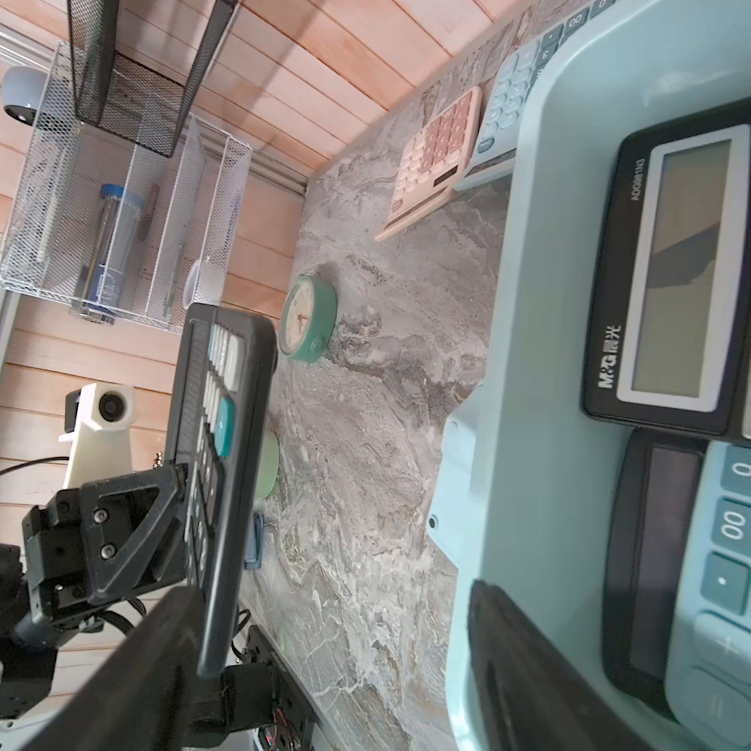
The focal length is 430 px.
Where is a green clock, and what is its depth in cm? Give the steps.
Pixel: (308, 315)
Edge pixels: (299, 359), (317, 277)
Size in pixels = √((317 - 299)² + (359 - 277)²) = 84 px
Physical size ≈ 11.9 cm
Distance from the camera = focal length · physical size / size in pixels = 430 · 11.9 / 84 = 60.9 cm
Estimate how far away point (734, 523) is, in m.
0.167
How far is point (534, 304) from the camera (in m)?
0.193
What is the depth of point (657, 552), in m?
0.194
